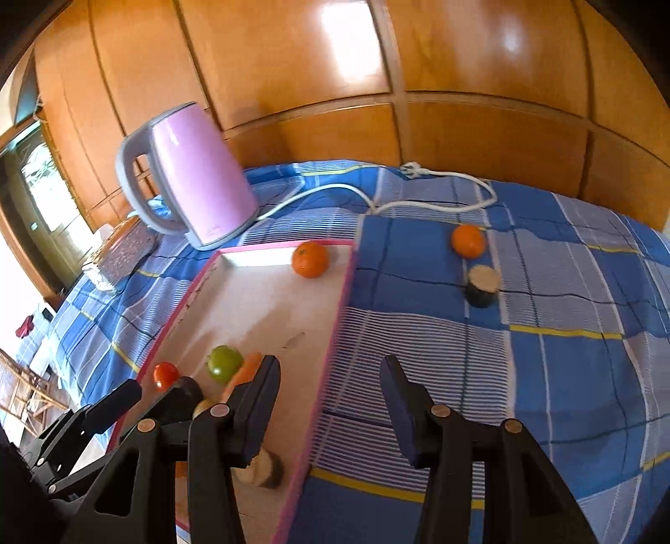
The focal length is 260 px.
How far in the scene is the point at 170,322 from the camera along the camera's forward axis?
0.801 feet

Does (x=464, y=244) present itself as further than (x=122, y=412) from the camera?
Yes

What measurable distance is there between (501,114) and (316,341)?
0.45 meters

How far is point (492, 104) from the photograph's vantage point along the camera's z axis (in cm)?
27.2

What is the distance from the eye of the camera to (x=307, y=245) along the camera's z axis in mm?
261

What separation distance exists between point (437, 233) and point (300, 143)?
12.95 inches

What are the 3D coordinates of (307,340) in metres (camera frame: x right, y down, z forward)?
(-0.019, 0.042, 0.223)

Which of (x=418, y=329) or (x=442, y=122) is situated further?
(x=442, y=122)

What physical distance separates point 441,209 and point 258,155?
1.321 feet

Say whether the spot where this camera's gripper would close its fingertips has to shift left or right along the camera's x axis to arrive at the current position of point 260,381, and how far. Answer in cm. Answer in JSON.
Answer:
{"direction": "left", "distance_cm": 2.8}

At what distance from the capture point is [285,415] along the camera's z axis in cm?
17.8

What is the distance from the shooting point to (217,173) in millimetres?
326

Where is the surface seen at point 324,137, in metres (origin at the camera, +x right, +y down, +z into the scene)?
(-0.009, -0.290, 0.420)

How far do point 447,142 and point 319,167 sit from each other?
24.1cm

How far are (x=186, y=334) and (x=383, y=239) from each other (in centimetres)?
25.5

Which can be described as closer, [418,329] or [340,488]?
[340,488]

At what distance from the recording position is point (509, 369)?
0.16 metres

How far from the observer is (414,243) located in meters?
0.28

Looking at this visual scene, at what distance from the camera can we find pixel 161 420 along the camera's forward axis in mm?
101

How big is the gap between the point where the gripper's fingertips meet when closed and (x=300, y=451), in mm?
61

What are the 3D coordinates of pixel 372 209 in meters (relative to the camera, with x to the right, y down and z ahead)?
(0.062, -0.121, 0.358)

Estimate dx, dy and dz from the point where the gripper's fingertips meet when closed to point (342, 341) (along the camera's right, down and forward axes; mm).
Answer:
(10, 6, 90)

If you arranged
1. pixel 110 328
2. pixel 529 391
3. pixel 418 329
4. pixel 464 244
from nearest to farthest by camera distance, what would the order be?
pixel 529 391, pixel 418 329, pixel 464 244, pixel 110 328

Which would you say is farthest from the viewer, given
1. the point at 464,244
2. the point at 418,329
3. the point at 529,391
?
the point at 464,244

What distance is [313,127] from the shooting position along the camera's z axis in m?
0.41

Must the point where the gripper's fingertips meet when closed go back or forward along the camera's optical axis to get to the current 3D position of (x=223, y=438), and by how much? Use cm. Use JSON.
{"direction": "back", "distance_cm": 6.6}

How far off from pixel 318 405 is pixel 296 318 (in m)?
0.10
